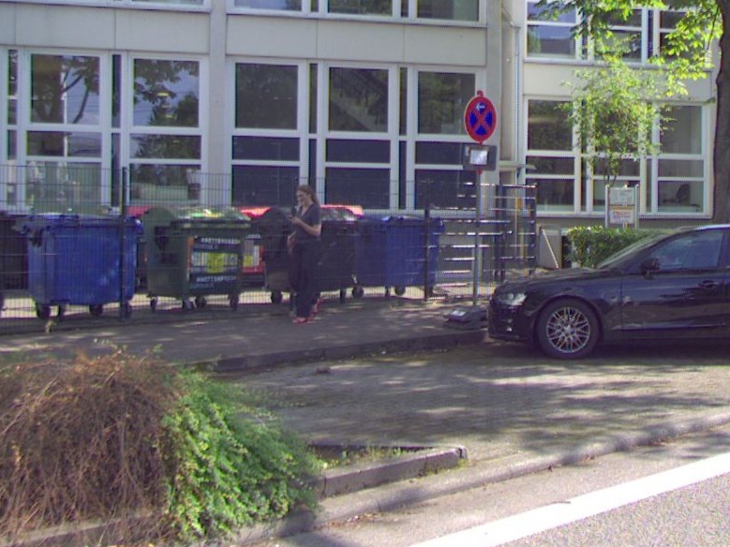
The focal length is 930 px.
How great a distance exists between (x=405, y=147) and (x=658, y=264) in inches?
313

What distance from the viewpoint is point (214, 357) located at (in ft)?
32.1

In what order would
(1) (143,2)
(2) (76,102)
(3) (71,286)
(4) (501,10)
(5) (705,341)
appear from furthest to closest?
1. (2) (76,102)
2. (4) (501,10)
3. (1) (143,2)
4. (3) (71,286)
5. (5) (705,341)

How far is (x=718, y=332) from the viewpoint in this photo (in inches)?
386

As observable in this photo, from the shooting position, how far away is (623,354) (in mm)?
10174

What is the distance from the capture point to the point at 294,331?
11.5 m

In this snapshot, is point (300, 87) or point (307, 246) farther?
point (300, 87)

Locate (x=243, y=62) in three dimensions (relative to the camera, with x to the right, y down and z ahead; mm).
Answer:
(-2316, -3894, 17638)

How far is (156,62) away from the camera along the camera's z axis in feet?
61.9

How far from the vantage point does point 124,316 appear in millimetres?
12203

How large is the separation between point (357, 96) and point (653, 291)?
11.6 meters

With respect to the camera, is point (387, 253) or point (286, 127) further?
point (286, 127)

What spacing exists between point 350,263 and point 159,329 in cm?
350

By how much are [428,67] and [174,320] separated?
8441 millimetres

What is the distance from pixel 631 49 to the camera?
23324 mm

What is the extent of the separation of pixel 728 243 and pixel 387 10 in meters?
11.6

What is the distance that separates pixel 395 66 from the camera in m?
18.1

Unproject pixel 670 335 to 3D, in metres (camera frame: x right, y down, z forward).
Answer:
(3.27, 0.64, 9.92)

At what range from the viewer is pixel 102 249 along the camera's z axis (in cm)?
1183

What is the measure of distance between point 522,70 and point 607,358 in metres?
13.9

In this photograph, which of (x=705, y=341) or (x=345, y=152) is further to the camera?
(x=345, y=152)

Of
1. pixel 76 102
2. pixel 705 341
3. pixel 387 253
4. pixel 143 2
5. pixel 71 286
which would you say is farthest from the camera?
pixel 76 102

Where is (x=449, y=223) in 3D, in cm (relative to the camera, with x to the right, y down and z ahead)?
(170, -96, 1843)
